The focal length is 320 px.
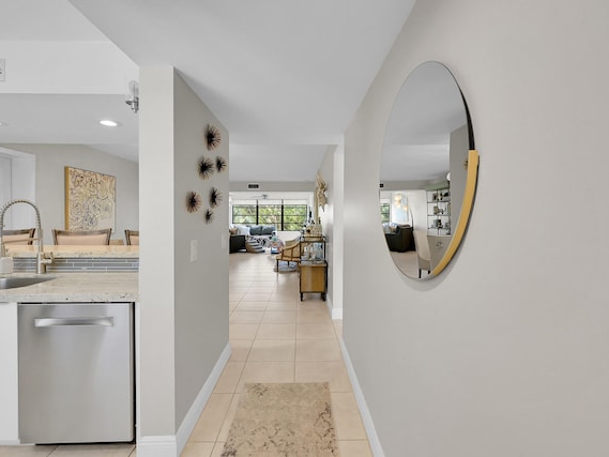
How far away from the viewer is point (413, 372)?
4.04 ft

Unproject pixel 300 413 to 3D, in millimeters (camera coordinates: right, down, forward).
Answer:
(-26, 1248, 2137)

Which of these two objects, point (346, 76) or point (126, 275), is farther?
point (126, 275)

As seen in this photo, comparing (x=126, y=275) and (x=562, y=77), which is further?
(x=126, y=275)

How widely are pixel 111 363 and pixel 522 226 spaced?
6.71 ft

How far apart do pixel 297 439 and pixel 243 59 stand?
2.18m

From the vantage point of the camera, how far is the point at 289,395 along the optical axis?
7.69 feet

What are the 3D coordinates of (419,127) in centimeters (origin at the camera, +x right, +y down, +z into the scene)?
(43, -38, 118)

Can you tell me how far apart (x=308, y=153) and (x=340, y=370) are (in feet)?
11.5

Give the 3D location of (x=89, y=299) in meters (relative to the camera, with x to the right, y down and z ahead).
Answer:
(-1.17, 0.39, 1.77)

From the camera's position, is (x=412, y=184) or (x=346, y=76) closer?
(x=412, y=184)

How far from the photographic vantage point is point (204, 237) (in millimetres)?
2287

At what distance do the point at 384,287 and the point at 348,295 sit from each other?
111cm

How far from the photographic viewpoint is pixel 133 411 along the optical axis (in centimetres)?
181

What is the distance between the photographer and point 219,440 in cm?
192

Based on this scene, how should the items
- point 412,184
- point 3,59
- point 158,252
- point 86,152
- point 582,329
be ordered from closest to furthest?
point 582,329 < point 412,184 < point 158,252 < point 3,59 < point 86,152

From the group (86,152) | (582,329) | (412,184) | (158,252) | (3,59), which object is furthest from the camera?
(86,152)

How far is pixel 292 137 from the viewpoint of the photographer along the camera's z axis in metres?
3.28

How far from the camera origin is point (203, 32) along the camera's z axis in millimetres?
1433

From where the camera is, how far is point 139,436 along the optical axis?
177 centimetres

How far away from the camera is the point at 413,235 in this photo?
122 cm

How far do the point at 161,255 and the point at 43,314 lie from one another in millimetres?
729

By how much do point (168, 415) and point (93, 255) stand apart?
131cm
